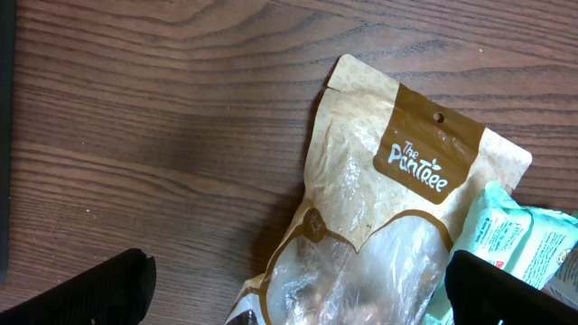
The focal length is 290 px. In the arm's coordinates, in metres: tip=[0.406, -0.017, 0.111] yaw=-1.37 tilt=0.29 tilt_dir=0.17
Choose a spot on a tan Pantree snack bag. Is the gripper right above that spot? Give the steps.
Tan Pantree snack bag: pixel (404, 159)
Where the gripper would land: (287, 183)
Gap right in the image ≈ 0.072 m
Gap up in the image ≈ 0.022 m
Image right, in the arm's axes = (cos(yaw), sin(yaw)) = (cos(-1.37), sin(-1.37)) = (0.199, -0.980)
Image up, in the arm's axes = (-sin(yaw), cos(yaw)) = (0.980, 0.199)
Move = gap right × image right + gap up × image up = 0.072 × (0.199, -0.980) + 0.022 × (0.980, 0.199) = (0.036, -0.066) m
New position = tip + move = (0.406, -0.017) + (0.036, -0.066) = (0.442, -0.083) m
Length of the move = √(0.036² + (-0.066)²) = 0.075 m
Lined up (within 0.02 m)? 0.075 ≥ 0.02, so no
